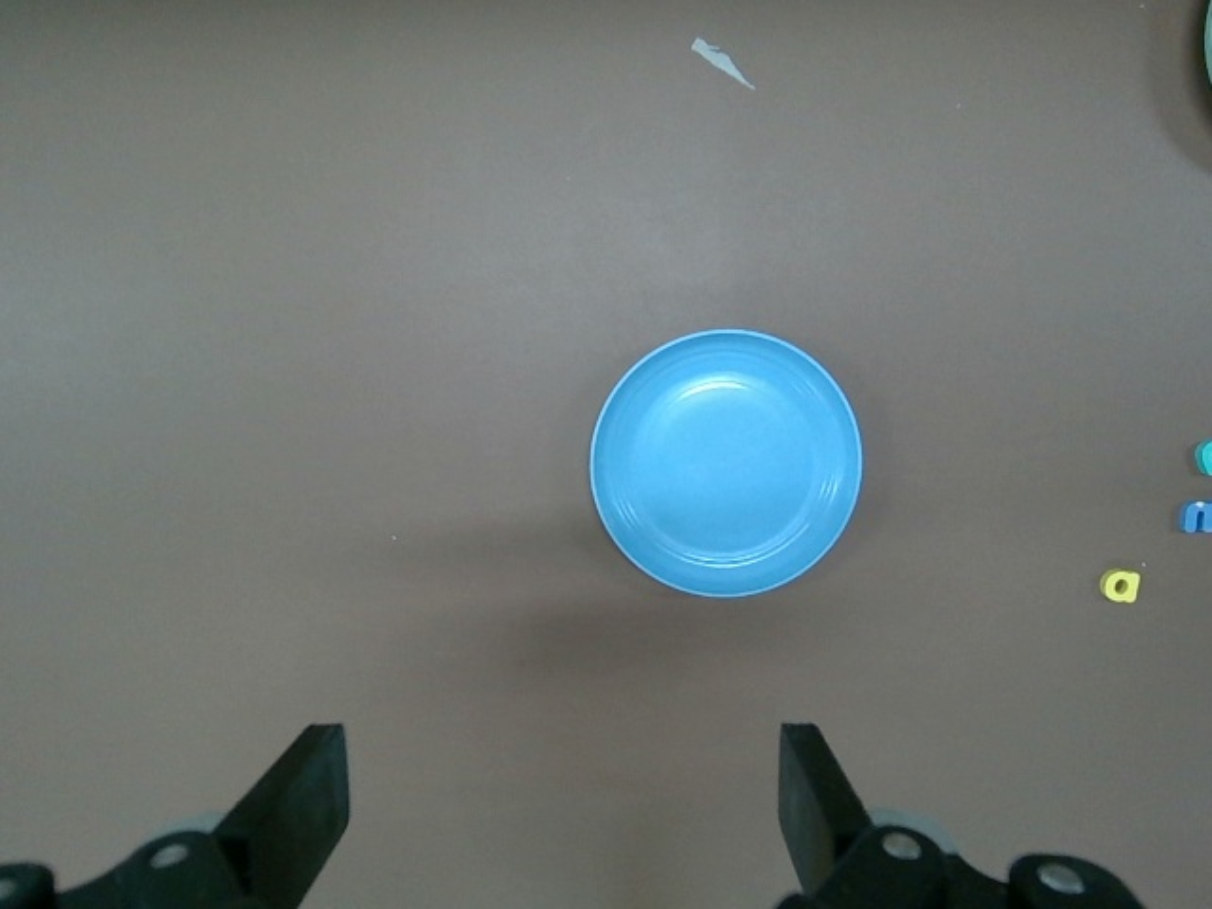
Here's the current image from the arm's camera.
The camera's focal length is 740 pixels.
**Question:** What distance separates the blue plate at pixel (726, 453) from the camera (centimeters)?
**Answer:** roughly 55.3 cm

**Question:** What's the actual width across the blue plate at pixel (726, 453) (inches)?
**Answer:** roughly 7.7 in

